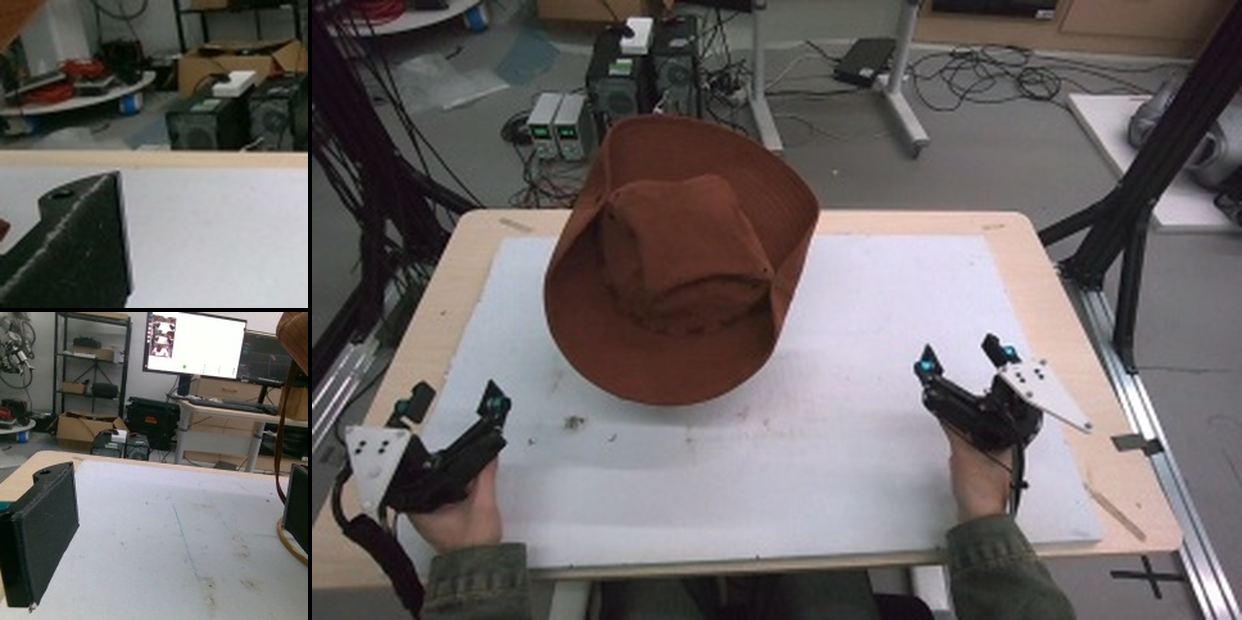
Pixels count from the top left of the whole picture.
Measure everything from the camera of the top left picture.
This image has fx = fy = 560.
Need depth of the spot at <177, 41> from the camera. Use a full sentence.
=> As far as I can tell, the spot at <177, 41> is 3.72 m from the camera.
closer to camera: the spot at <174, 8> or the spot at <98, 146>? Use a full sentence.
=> Of the spot at <174, 8> and the spot at <98, 146>, the camera is closer to the spot at <98, 146>.
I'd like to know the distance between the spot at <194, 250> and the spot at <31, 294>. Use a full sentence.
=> Going straight from the spot at <194, 250> to the spot at <31, 294> covers 0.28 m.
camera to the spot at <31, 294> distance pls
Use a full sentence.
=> The distance from the camera to the spot at <31, 294> is 0.07 m.
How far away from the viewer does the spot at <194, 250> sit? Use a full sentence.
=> Seen from the camera, the spot at <194, 250> lies at a depth of 0.35 m.
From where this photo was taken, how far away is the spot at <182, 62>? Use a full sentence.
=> Looking through the camera, the spot at <182, 62> is about 2.86 m away.
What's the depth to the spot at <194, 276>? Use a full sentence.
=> The depth of the spot at <194, 276> is 0.32 m.
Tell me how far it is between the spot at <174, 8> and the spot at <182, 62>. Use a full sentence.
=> Measured point to point, the spot at <174, 8> and the spot at <182, 62> are 0.66 m apart.
